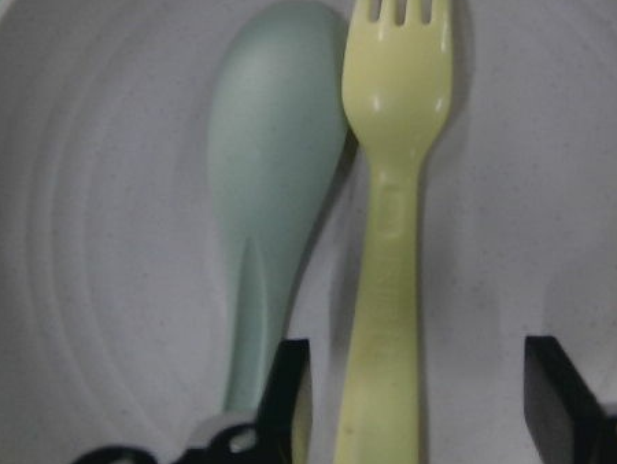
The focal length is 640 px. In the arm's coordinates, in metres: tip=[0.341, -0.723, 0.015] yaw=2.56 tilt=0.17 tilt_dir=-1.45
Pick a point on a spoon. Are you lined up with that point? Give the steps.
Spoon: pixel (269, 128)
Going straight down, the gripper lands at: (416, 372)
Offset right in the picture ≈ -0.033 m
Offset up in the picture ≈ 0.062 m
Picture right, in the arm's axes = (cos(yaw), sin(yaw)) = (cos(2.56), sin(2.56)) = (-0.836, 0.549)
Picture up, in the arm's axes = (-sin(yaw), cos(yaw)) = (-0.549, -0.836)
Move = offset right · picture right + offset up · picture up = -0.033 · (-0.836, 0.549) + 0.062 · (-0.549, -0.836) = (-0.006, -0.070) m
Goal = tip + move = (0.341, -0.723) + (-0.006, -0.070) = (0.335, -0.793) m
Distance to move = √((-0.006)² + (-0.070)²) = 0.070 m
Lined up (within 0.02 m)? 0.070 ≥ 0.02, so no
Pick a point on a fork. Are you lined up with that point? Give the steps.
Fork: pixel (394, 128)
Going straight down, the gripper lands at: (416, 372)
Offset right in the picture ≈ -0.003 m
Offset up in the picture ≈ 0.061 m
Picture right, in the arm's axes = (cos(yaw), sin(yaw)) = (cos(2.56), sin(2.56)) = (-0.836, 0.549)
Picture up, in the arm's axes = (-sin(yaw), cos(yaw)) = (-0.549, -0.836)
Move = offset right · picture right + offset up · picture up = -0.003 · (-0.836, 0.549) + 0.061 · (-0.549, -0.836) = (-0.031, -0.053) m
Goal = tip + move = (0.341, -0.723) + (-0.031, -0.053) = (0.310, -0.776) m
Distance to move = √((-0.031)² + (-0.053)²) = 0.061 m
Lined up (within 0.02 m)? 0.061 ≥ 0.02, so no
